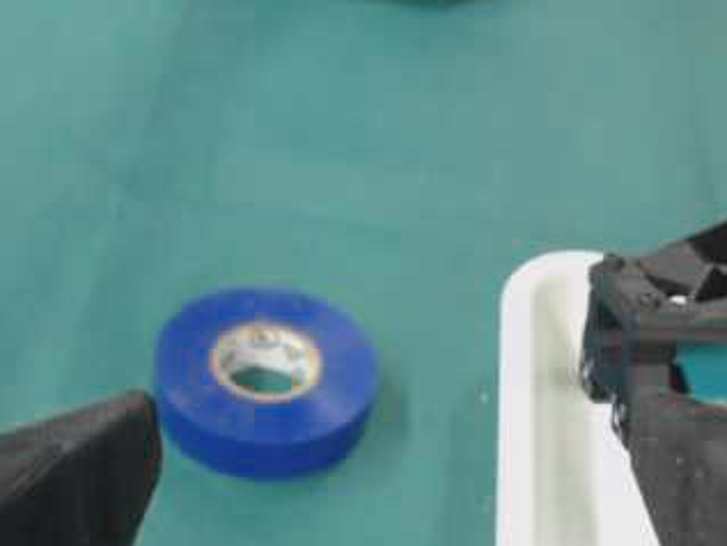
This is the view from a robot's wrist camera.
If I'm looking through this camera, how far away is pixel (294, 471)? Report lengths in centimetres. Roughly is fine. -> around 47 cm
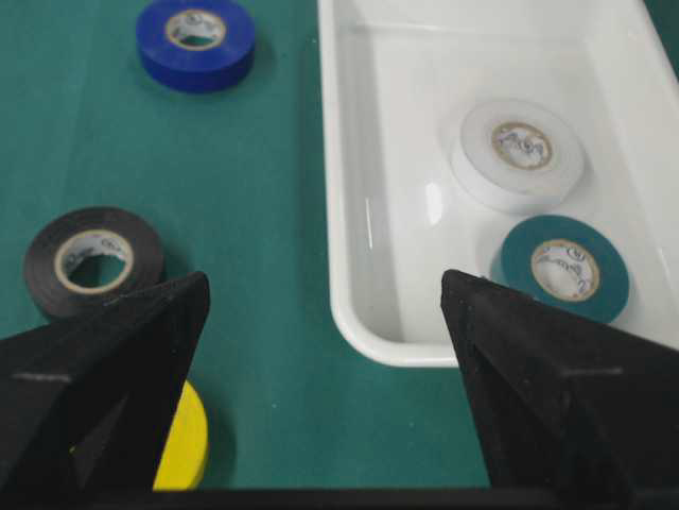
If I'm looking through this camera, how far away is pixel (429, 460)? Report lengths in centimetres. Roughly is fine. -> around 32 cm
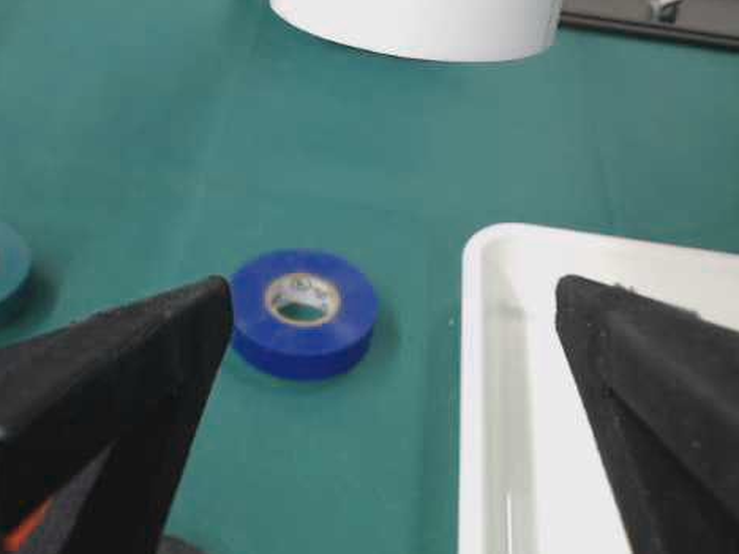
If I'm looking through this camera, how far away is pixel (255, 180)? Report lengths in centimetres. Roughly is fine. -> around 58 cm
